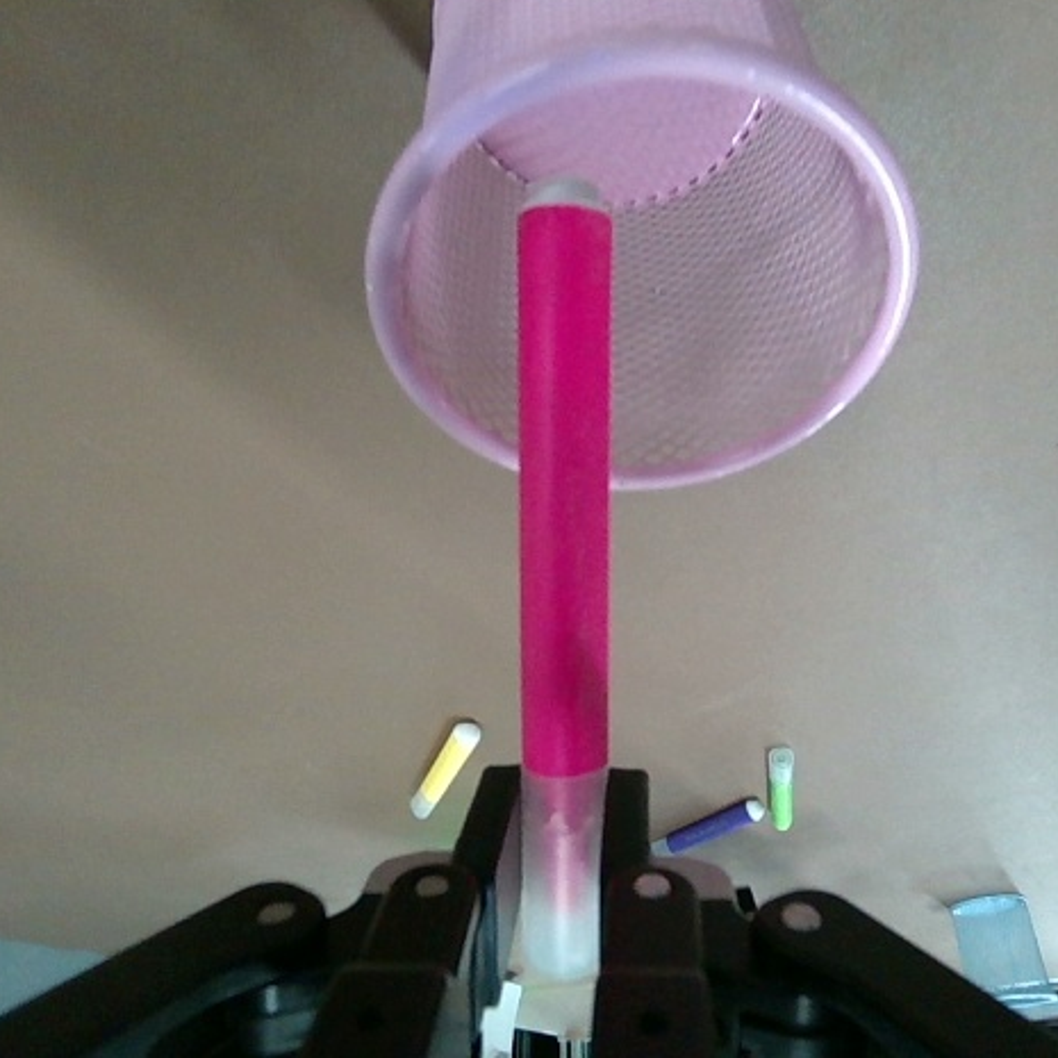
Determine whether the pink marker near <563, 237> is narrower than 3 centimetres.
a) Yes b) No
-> a) Yes
